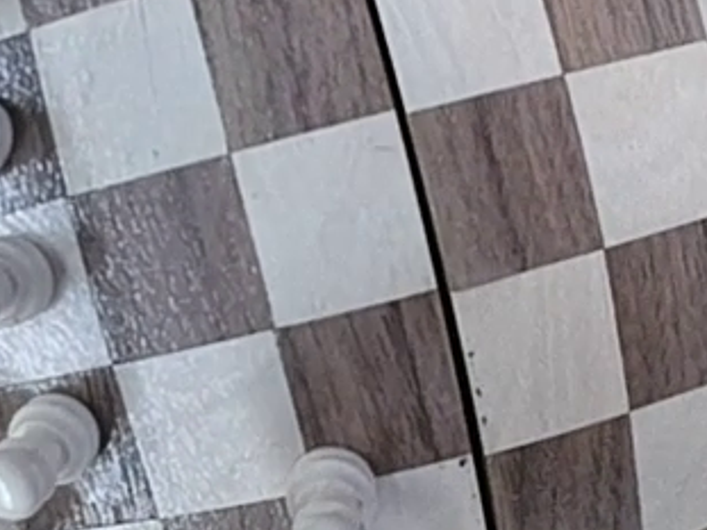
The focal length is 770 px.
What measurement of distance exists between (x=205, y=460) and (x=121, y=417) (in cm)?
1.7

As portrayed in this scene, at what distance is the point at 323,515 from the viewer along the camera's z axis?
0.114m

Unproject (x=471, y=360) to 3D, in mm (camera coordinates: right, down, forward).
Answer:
(20, 16, 132)

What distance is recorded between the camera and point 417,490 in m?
0.135

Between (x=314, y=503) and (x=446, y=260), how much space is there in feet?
0.148

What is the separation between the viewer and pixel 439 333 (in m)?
0.131

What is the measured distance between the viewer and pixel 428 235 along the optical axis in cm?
12.9

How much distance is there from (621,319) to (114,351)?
89mm

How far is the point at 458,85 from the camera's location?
0.125 m

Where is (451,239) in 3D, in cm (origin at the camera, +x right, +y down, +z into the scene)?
(1.6, -0.4, 12.9)

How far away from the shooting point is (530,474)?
13.5 centimetres

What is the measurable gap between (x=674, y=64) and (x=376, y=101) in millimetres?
54

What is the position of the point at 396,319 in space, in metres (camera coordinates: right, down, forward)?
(0.007, 0.009, 0.131)

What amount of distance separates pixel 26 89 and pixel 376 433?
8.6 cm

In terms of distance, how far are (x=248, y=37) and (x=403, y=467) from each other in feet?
0.258

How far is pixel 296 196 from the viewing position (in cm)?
12.7

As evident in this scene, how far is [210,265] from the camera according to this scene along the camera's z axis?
0.128 m

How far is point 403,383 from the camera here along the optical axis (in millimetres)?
132
